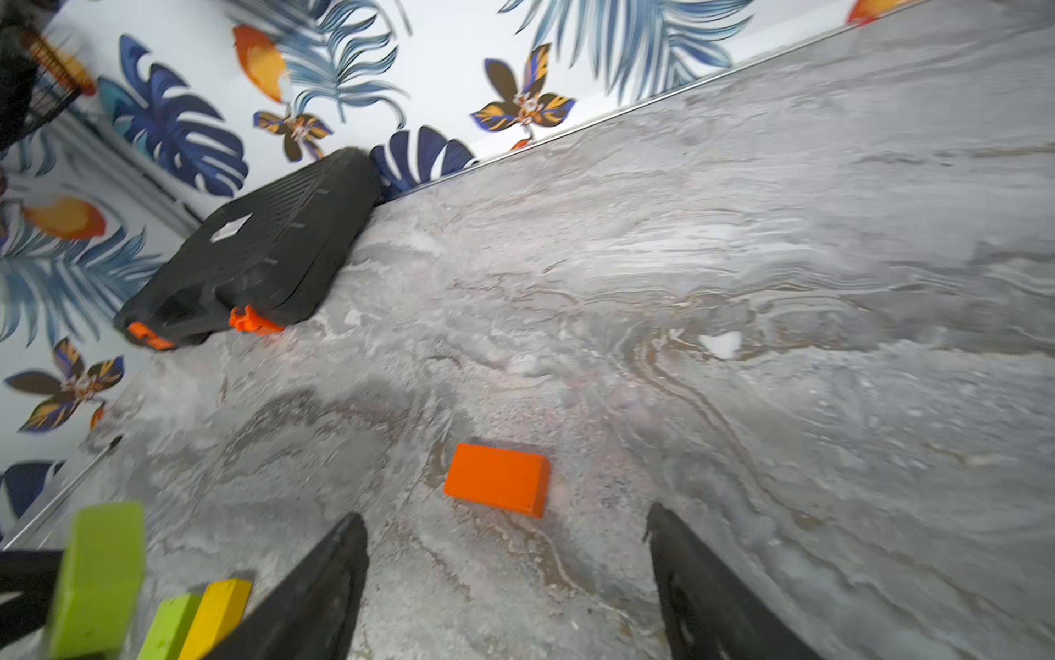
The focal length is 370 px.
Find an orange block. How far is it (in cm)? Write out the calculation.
Pixel: (496, 479)
Opposite edges: (450, 466), (548, 489)
Span in pixels = sqrt((548 - 450)^2 + (489 - 466)^2) = 101 px
Real span: about 6.2 cm
Distance from the camera = focal length * real span / span in pixels = 370 * 6.2 / 101 = 22.7 cm
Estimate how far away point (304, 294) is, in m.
0.44
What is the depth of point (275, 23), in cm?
47.0
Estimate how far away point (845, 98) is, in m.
0.30
